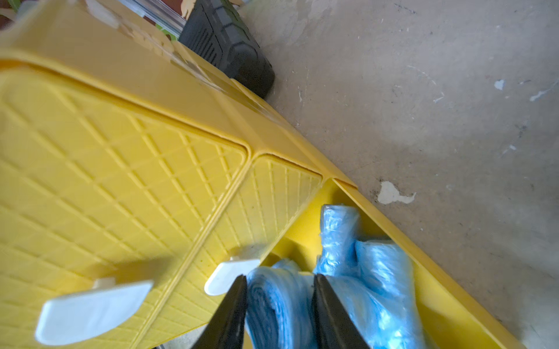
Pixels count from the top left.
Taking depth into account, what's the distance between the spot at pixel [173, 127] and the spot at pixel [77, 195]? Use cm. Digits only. 3.6
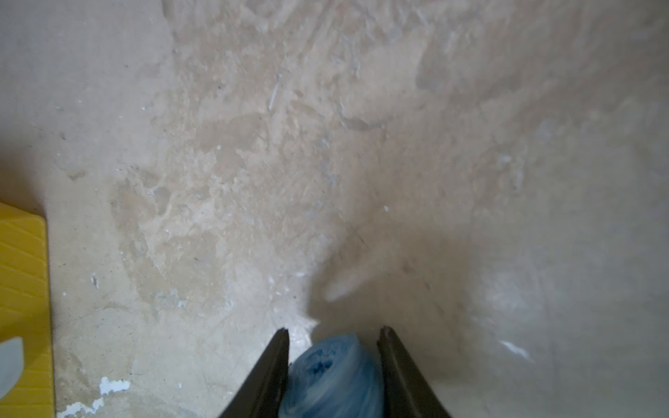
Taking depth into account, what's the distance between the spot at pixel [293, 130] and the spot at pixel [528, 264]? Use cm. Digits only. 9.8
